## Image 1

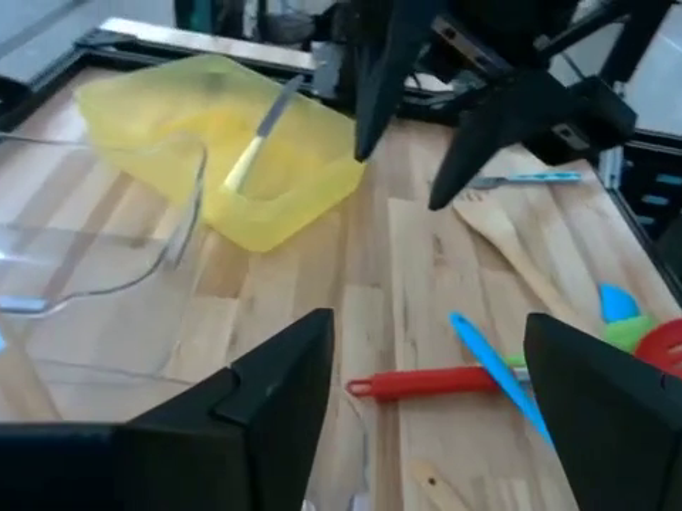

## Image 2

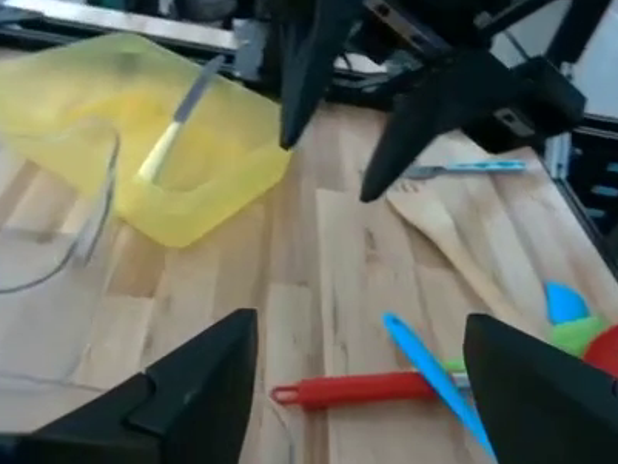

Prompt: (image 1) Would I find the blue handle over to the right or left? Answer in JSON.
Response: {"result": "right"}

